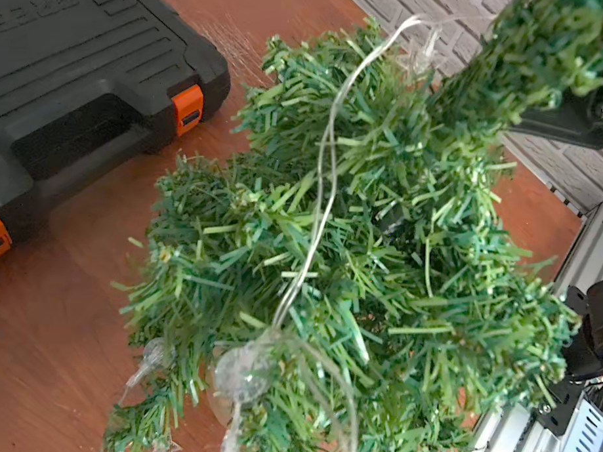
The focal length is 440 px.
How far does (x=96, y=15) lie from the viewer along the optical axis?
0.505 meters

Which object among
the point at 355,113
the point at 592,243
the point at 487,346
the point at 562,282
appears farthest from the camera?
the point at 592,243

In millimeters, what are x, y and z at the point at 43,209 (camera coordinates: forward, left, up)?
(424, 224, 14)

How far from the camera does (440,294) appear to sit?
16.9 cm

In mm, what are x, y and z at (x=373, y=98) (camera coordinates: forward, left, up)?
(176, -30, 48)

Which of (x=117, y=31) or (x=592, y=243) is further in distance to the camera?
(x=592, y=243)

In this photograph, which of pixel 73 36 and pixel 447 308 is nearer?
pixel 447 308

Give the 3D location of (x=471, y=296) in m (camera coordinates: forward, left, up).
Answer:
(0.162, -0.065, -0.025)

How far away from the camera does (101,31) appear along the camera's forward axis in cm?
49.4

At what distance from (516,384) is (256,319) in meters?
0.100

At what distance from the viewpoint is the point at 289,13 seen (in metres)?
0.708

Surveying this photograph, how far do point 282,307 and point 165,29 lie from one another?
1.484 feet

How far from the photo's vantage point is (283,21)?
696 millimetres

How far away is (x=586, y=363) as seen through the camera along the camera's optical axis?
0.471 metres

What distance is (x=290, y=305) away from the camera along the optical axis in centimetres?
16.1

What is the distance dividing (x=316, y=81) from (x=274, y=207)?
60 millimetres

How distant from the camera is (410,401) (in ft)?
0.646

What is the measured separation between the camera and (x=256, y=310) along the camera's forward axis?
0.569ft

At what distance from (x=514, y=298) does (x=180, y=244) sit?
0.470 feet

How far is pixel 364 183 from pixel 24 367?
0.372 metres

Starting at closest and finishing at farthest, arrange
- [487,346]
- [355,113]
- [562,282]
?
[487,346]
[355,113]
[562,282]

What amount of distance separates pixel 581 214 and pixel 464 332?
0.666 metres

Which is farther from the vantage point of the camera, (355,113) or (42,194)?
(42,194)
